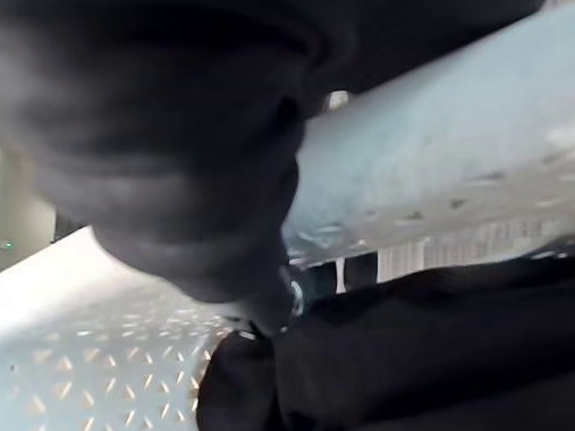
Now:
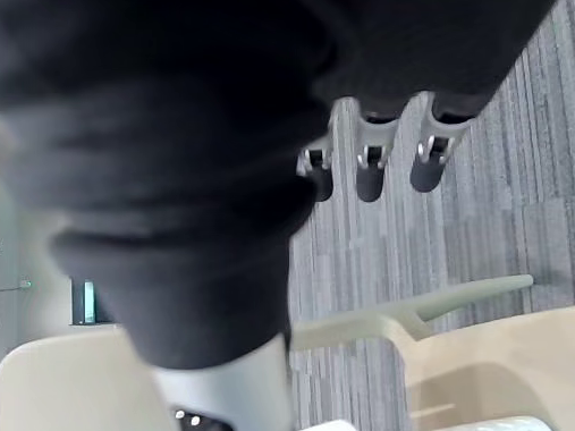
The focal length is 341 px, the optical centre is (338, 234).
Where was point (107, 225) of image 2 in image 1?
moved
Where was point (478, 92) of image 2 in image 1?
on the gripper
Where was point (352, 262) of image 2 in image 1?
hidden
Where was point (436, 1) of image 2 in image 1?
on the gripper
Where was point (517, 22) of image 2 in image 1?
on the gripper
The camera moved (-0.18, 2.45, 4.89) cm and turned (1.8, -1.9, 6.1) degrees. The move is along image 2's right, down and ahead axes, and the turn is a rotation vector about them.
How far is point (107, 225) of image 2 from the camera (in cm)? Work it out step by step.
Match in image 1: it moved, so can't triangulate
Depth by eye ≈ 5.1 cm
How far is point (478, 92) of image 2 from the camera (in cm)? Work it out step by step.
Match in image 1: it moves with the camera, so can't triangulate
Depth by eye ≈ 7.9 cm
